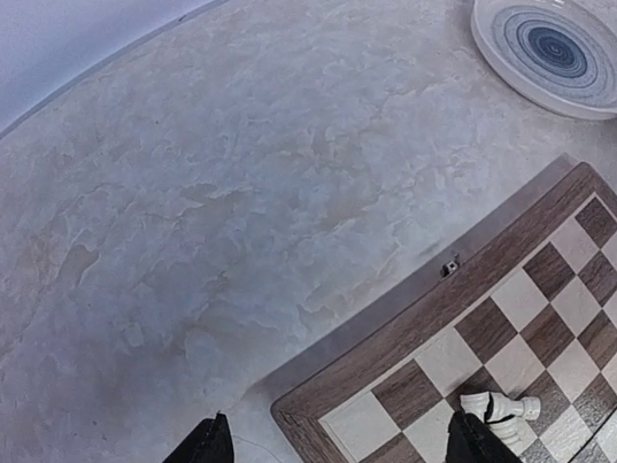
Which has more distance from the camera: the round grey-ringed plate at (553, 47) or the surface at (481, 340)? Reply in plain English. From the camera's viewpoint, the farther of the surface at (481, 340) and the round grey-ringed plate at (553, 47) is the round grey-ringed plate at (553, 47).
Which has more distance from the camera: the surface at (454, 32) or the surface at (22, 462)? Reply in plain English. From the camera's viewpoint, the farther of the surface at (22, 462) and the surface at (454, 32) is the surface at (454, 32).
Which has more distance from the camera: the surface at (32, 44) or the surface at (162, 9)? Reply in plain English. From the camera's viewpoint, the farther of the surface at (162, 9) and the surface at (32, 44) is the surface at (162, 9).
